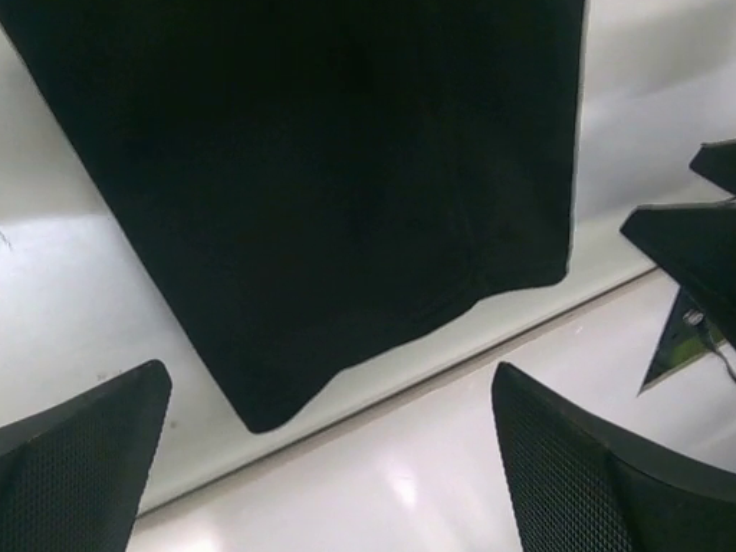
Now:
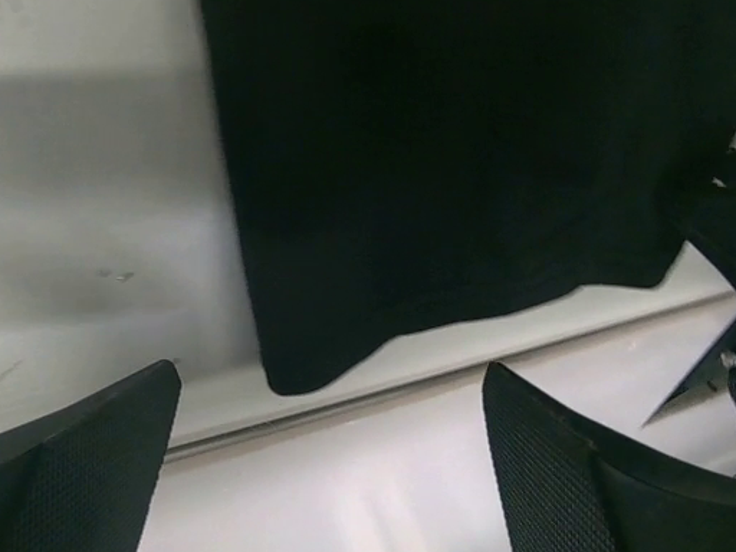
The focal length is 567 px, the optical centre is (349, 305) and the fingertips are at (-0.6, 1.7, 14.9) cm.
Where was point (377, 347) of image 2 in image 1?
[325, 383]
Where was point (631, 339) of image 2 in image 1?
[576, 324]
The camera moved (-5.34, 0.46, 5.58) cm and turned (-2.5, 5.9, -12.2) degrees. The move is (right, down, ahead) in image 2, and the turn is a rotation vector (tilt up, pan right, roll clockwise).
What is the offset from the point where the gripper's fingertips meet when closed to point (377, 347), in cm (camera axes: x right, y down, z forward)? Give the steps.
Same point in image 1: (325, 383)
Lens distortion: small
Corrected for the turn = (325, 383) rotated by (2.5, -5.9, 12.2) degrees = (253, 346)
Disparity in x = 253 − 377 = -124 px
Pixels from centre = 253 − 349 = -96 px
Depth = (focal length × move right − pixels from centre × move ahead) / disparity = (567 × (-5.34) − (-96) × 5.58) / (-124) = (-3027.78 − (-535.68)) / (-124) = -2492.1 / (-124) = 20.1 cm
Right of the camera = (x − centre x) × depth / focal length = (377 − 349) × 20.1 / 567 = 1.0 cm
Down from the camera = (y − centre y) × depth / focal length = (347 − 305) × 20.1 / 567 = 1.5 cm
From the fingertips = (right, down, depth) − fingertips = (1.0, 1.5, 20.1) − (-0.6, 1.7, 14.9) = (1.6, -0.2, 5.2) cm
Between the fingers? no
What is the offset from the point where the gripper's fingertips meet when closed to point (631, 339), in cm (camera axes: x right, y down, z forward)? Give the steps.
Same point in image 1: (576, 324)
Lens distortion: small
Corrected for the turn = (576, 324) rotated by (2.5, -5.9, 12.2) degrees = (505, 339)
Disparity in x = 505 − 631 = -126 px
Pixels from centre = 505 − 349 = 156 px
Depth = (focal length × move right − pixels from centre × move ahead) / disparity = (567 × (-5.34) − 156 × 5.58) / (-126) = (-3027.78 − 870.48) / (-126) = -3898.26 / (-126) = 30.9 cm
Right of the camera ≈ 15.5 cm
Down from the camera ≈ 1.9 cm
From the fingertips = (right, down, depth) − fingertips = (15.5, 1.9, 30.9) − (-0.6, 1.7, 14.9) = (16.1, 0.2, 16.0) cm
Between the fingers? no
